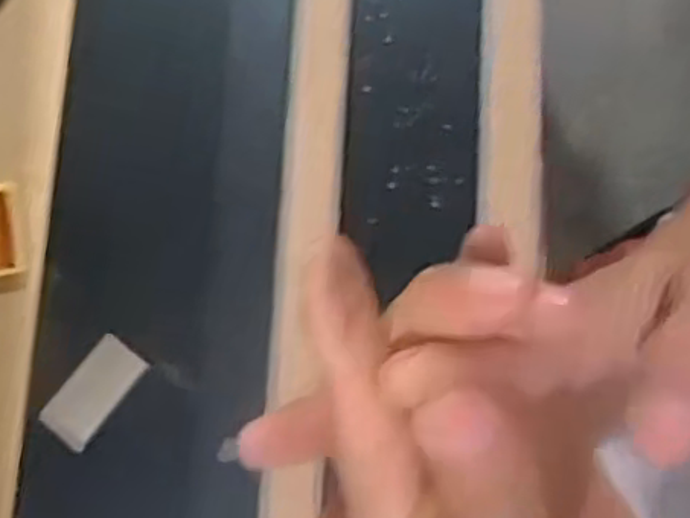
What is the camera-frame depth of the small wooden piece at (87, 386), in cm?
66.2
